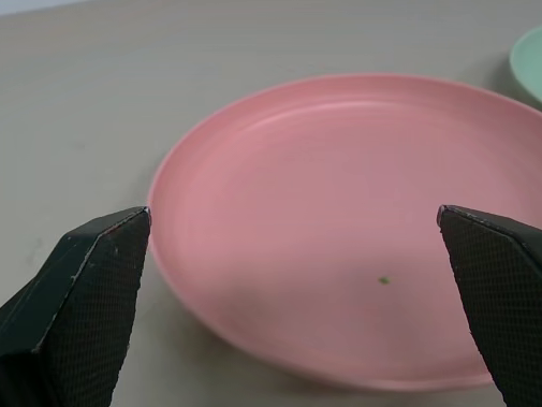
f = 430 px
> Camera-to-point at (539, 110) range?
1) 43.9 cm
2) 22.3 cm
2)
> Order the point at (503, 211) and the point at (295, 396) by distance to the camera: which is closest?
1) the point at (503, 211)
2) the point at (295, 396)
2)
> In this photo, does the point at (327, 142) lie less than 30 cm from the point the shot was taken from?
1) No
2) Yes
2)
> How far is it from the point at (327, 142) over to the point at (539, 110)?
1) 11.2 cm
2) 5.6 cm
1)
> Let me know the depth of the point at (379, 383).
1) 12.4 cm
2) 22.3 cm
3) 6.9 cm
1)
